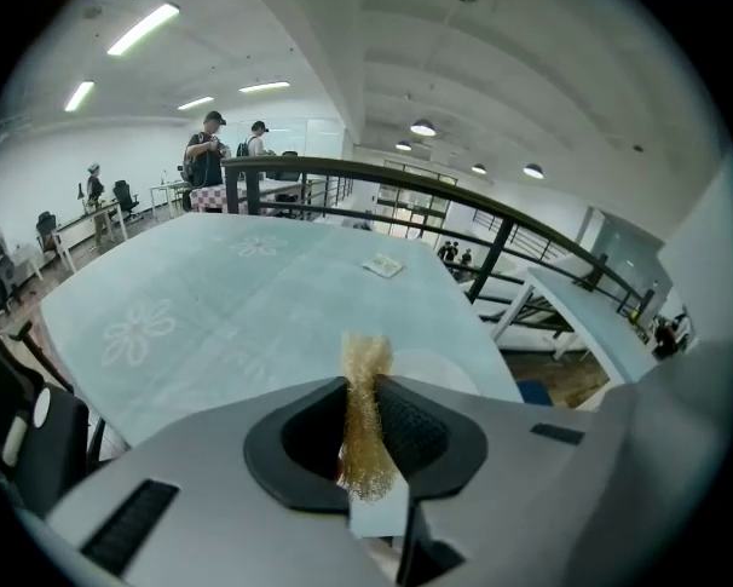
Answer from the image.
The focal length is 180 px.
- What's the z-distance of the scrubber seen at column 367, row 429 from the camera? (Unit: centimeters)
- 9.7 centimeters.
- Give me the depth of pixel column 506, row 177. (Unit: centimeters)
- 446.8 centimeters.
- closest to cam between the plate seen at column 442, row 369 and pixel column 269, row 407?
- Pixel column 269, row 407.
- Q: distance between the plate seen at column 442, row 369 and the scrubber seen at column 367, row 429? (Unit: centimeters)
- 17.6 centimeters.
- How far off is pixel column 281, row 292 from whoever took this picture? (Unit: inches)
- 12.4 inches.
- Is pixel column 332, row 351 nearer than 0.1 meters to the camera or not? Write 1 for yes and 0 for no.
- 0
